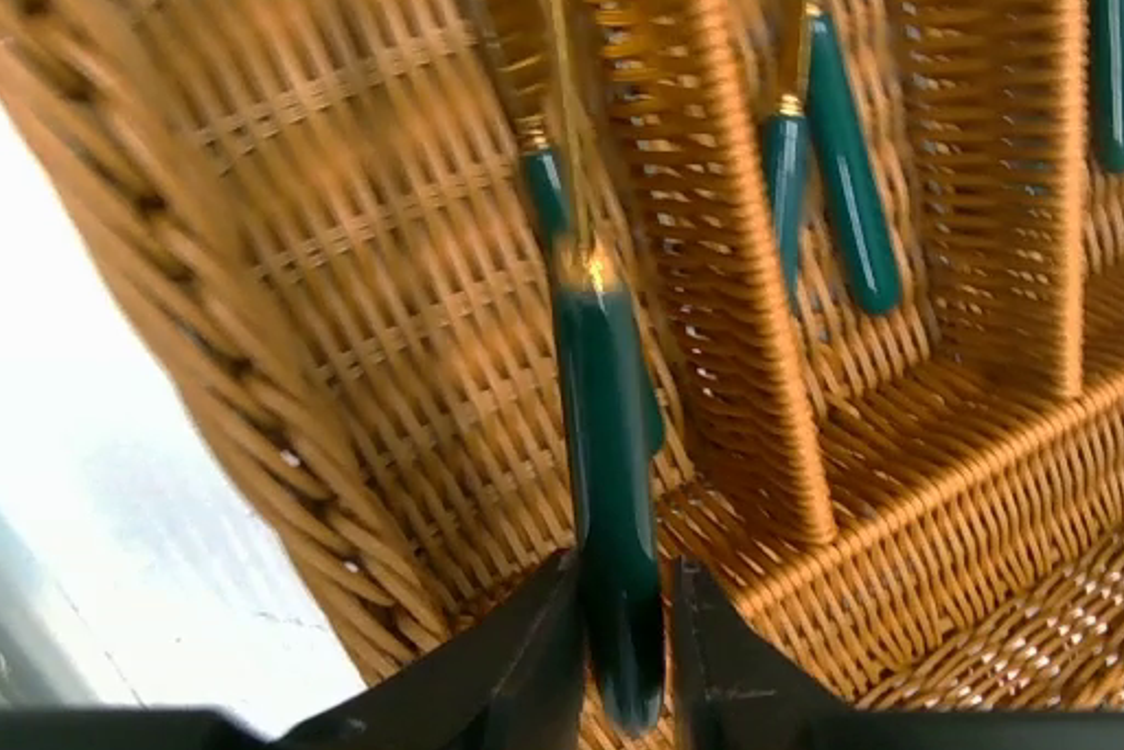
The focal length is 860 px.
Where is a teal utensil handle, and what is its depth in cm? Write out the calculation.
Location: (840, 143)
Edges: (810, 28), (882, 313)
Span in the image = sqrt((882 - 810)^2 + (313 - 28)^2) = 294 px
Real span ≈ 7.6 cm
Depth = focal length * real span / span in the image = 860 * 7.6 / 294 = 22.2 cm
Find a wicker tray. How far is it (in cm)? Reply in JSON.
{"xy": [1079, 391], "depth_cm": 22.8}
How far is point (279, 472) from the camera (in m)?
0.144
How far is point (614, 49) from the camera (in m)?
0.180
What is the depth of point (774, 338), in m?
0.180
